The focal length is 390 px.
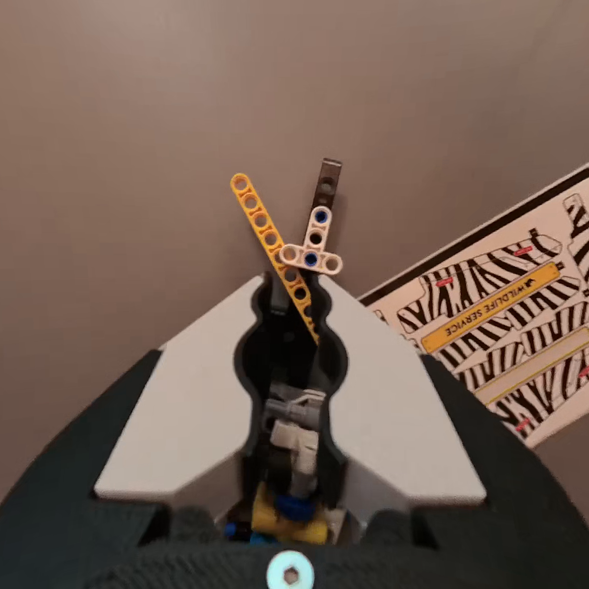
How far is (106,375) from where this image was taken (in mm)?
170

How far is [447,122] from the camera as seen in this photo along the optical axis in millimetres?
181

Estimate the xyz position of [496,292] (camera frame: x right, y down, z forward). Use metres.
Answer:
(0.096, 0.000, 0.183)

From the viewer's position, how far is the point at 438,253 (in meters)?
0.181

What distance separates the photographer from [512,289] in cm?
18.3

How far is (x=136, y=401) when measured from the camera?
7.9cm

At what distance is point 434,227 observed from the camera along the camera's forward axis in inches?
7.12

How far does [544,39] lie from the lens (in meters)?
0.184

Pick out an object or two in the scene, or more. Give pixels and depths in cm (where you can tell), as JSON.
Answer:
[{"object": "grey table", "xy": [82, 100], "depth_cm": 16.9}, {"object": "dark beam", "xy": [328, 179], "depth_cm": 16.3}, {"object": "long yellow beam", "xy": [258, 222]}, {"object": "zebra-striped sticker sheet", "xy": [529, 313], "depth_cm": 18.4}]

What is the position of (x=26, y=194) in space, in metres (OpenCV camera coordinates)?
(-0.115, -0.042, 0.167)

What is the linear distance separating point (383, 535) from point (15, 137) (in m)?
0.201

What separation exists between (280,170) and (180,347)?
0.355 ft

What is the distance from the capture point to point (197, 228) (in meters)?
0.173
